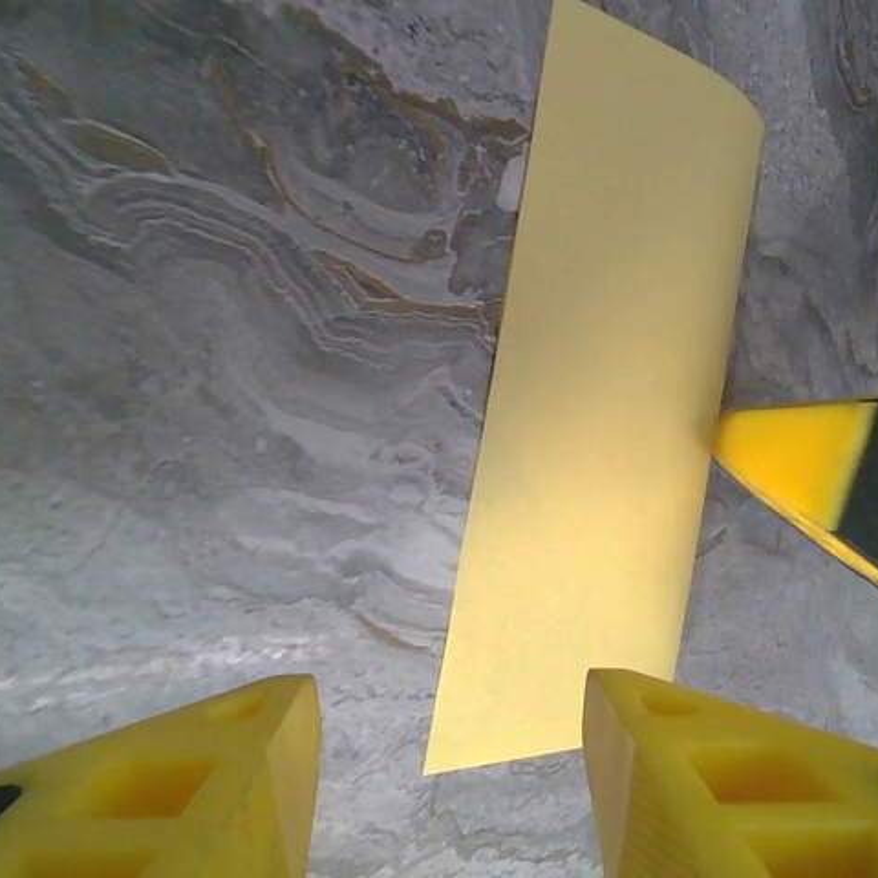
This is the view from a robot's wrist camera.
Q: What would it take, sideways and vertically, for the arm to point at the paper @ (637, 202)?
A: right by 5.2 centimetres, up by 4.6 centimetres
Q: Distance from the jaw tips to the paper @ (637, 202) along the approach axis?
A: 13.7 centimetres
